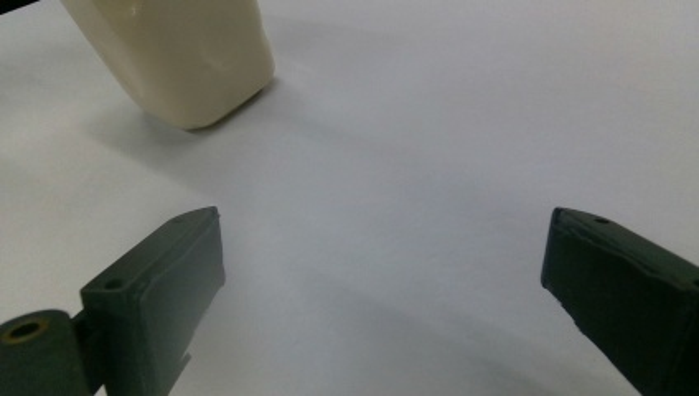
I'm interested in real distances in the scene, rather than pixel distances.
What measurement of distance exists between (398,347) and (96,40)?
0.211 m

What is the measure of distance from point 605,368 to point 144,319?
130 millimetres

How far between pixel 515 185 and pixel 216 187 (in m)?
0.147

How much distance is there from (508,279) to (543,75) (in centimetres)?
14.2

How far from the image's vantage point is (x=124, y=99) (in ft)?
0.851

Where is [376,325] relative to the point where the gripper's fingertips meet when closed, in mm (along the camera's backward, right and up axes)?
(-17, 1, -40)

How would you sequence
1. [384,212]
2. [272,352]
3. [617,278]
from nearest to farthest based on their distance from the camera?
[617,278]
[272,352]
[384,212]

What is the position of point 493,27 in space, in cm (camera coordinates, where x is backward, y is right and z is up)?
(-25.7, 10.5, 12.3)

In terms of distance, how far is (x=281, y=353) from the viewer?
128 millimetres

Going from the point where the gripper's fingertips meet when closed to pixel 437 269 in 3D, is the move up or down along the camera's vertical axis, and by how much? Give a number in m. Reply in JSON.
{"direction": "down", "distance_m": 0.022}

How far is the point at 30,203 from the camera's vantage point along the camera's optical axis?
20.0 cm

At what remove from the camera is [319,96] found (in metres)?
0.229

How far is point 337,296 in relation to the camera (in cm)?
13.9

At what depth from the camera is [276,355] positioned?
128 millimetres

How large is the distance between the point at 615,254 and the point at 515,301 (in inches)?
2.96

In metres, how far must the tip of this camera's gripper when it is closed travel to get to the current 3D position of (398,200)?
0.055

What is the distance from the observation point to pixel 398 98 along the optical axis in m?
0.217

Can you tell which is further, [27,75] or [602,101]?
[27,75]

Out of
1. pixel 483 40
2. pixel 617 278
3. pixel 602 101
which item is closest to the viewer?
pixel 617 278

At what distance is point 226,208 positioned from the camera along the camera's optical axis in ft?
0.581

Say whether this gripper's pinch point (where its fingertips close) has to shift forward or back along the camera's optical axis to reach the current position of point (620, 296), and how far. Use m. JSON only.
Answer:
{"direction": "back", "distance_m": 0.052}

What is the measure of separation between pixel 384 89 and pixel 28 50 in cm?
36.2

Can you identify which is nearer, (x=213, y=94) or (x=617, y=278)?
(x=617, y=278)

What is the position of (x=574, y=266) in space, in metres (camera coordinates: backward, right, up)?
(-0.069, 0.044, -0.013)

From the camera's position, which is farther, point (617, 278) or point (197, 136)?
point (197, 136)

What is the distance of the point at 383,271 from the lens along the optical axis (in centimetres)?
14.3

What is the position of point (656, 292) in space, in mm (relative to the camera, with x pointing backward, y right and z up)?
(-54, 47, -14)
